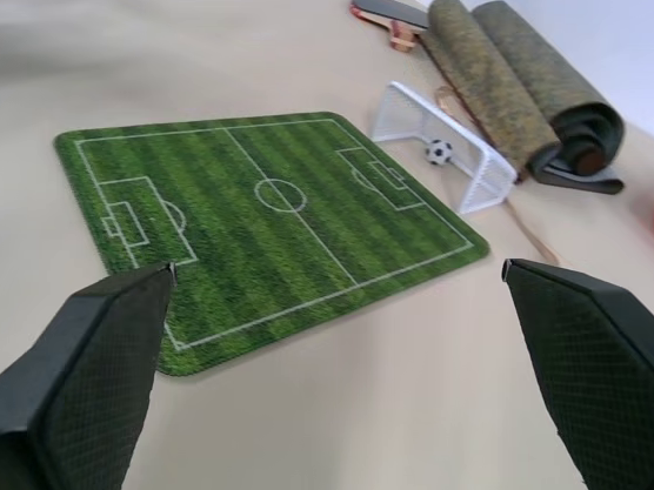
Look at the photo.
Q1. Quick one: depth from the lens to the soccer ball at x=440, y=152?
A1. Maybe 39.1 cm.

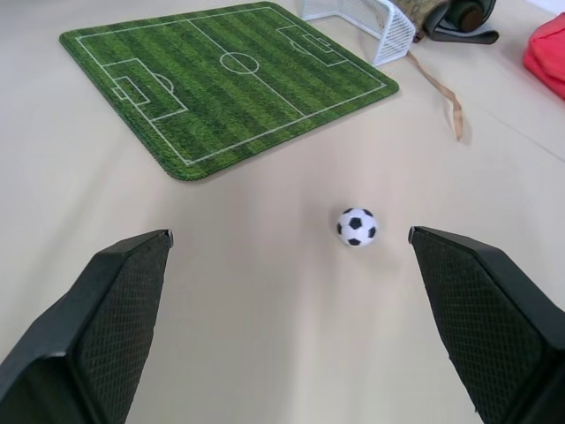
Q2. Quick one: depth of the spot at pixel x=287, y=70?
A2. Maybe 30.5 cm.

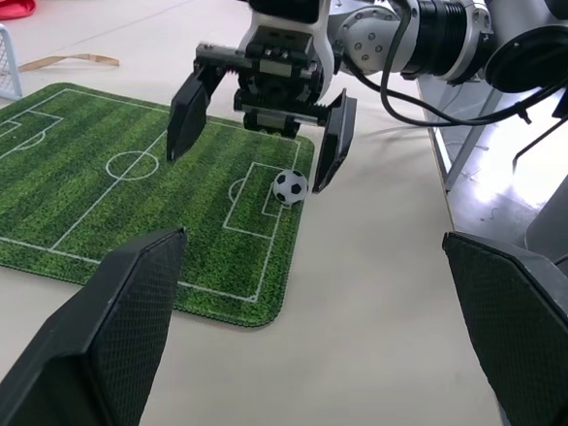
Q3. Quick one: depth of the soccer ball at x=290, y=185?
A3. Maybe 25.1 cm.

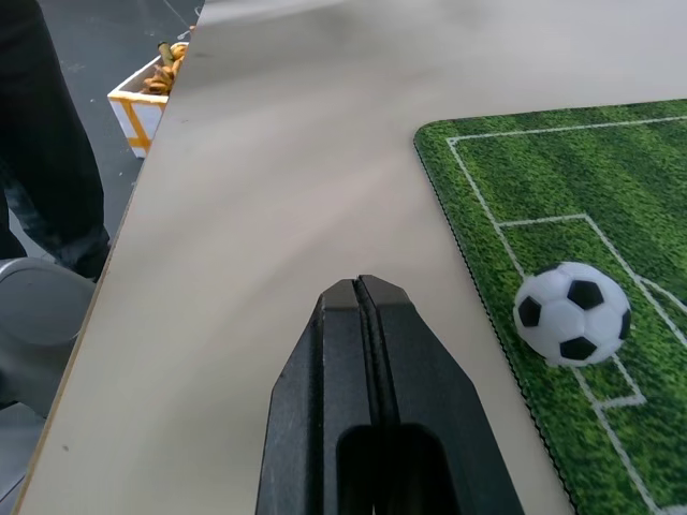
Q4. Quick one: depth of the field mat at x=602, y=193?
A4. Maybe 13.2 cm.

